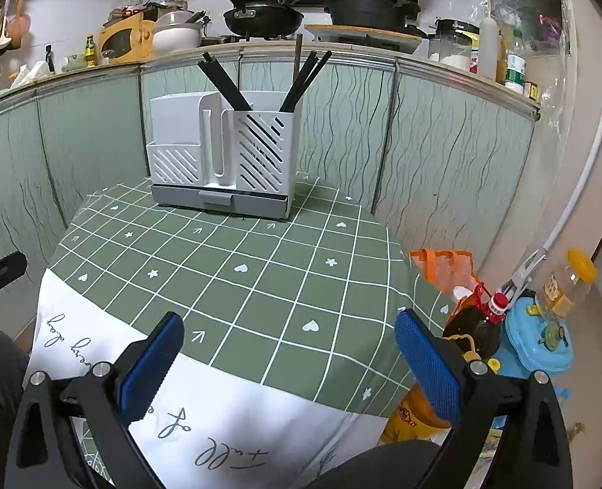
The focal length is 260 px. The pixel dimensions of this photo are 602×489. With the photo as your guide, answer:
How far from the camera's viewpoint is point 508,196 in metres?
0.603

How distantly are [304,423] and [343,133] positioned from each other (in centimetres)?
68.8

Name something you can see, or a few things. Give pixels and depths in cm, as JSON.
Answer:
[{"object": "dark bottle", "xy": [476, 328], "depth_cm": 48.1}, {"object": "holder", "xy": [222, 157], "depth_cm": 35.8}]

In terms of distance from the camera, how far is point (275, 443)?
17.0 centimetres

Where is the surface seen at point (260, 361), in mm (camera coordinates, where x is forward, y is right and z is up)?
(212, -34, -102)

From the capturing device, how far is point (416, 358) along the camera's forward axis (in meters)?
0.091

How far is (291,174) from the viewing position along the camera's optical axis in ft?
1.214

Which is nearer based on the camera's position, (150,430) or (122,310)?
(150,430)

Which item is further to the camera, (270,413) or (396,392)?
(396,392)

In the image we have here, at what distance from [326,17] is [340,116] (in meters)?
0.767

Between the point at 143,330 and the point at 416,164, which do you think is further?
the point at 416,164

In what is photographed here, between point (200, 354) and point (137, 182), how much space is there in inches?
17.17

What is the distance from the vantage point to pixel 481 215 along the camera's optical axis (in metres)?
0.664

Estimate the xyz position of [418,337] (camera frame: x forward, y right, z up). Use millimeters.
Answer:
(92, 46, -36)

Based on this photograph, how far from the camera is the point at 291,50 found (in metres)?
0.583

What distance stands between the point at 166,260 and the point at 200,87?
2.256ft

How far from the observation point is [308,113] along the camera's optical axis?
0.678 meters

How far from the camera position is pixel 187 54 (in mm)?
642
